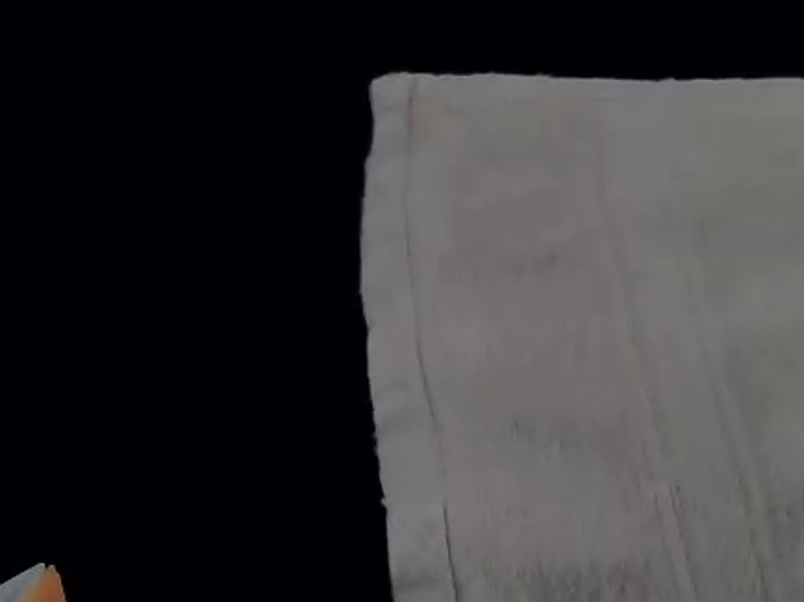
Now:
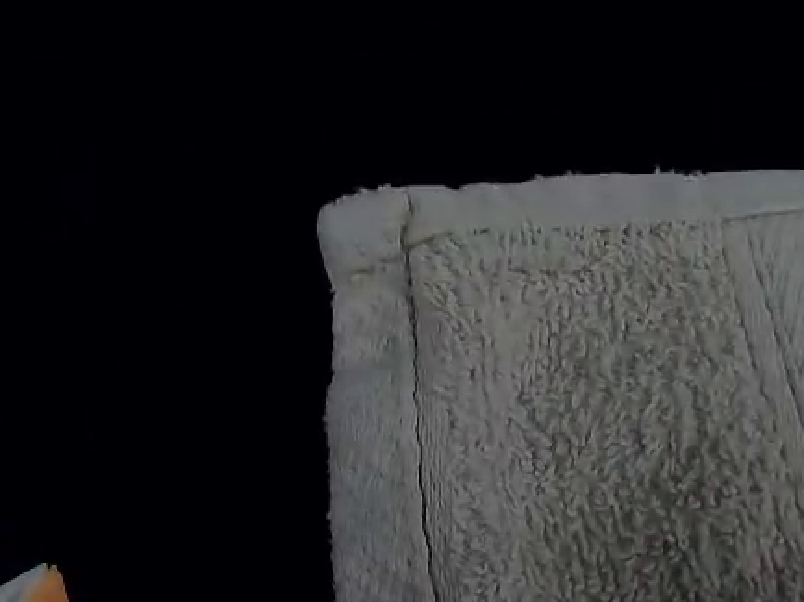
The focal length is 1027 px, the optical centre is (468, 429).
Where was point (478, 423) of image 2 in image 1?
[433, 176]
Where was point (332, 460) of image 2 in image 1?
[362, 190]
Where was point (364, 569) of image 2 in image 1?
[372, 232]
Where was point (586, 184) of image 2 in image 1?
[500, 84]
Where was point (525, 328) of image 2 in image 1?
[460, 141]
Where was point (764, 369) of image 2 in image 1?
[579, 165]
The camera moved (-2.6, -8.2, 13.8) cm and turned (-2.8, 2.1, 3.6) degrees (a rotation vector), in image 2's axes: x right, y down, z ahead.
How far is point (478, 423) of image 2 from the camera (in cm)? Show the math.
In image 1: (433, 176)
Lens distortion: small
With the camera's turn undone = (433, 176) rotated by (2.8, -2.1, -3.6) degrees = (377, 125)
Shift in y = 125 − 423 = -298 px
Pixels from centre = 125 − 429 = -304 px
Depth = (focal length × move down − pixels from centre × move ahead) / shift = (1027 × (-8.2) − (-304) × 13.8) / (-298) = (-8421.4 − (-4195.2)) / (-298) = -4226.2 / (-298) = 14.2 cm
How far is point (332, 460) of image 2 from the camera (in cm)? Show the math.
In image 1: (362, 190)
Lens distortion: small
With the camera's turn undone = (362, 190) rotated by (2.8, -2.1, -3.6) degrees = (306, 144)
Shift in y = 144 − 460 = -316 px
Pixels from centre = 144 − 429 = -285 px
Depth = (focal length × move down − pixels from centre × move ahead) / shift = (1027 × (-8.2) − (-285) × 13.8) / (-316) = (-8421.4 − (-3933)) / (-316) = -4488.4 / (-316) = 14.2 cm
